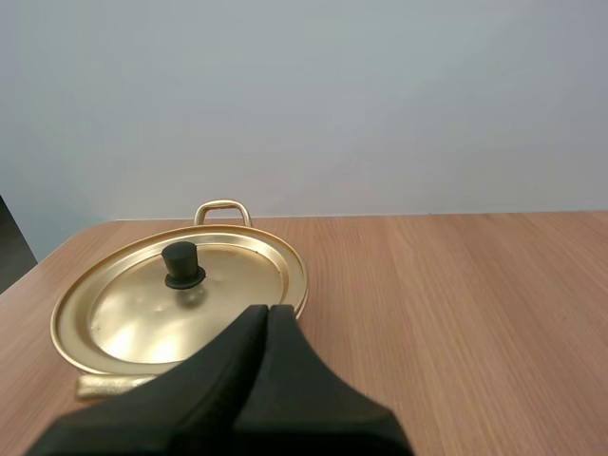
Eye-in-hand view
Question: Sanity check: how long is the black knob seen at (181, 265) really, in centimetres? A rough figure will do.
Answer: approximately 3 centimetres

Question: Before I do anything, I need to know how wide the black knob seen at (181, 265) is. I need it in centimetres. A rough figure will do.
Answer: approximately 2 centimetres

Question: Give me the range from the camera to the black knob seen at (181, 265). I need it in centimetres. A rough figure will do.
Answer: approximately 24 centimetres

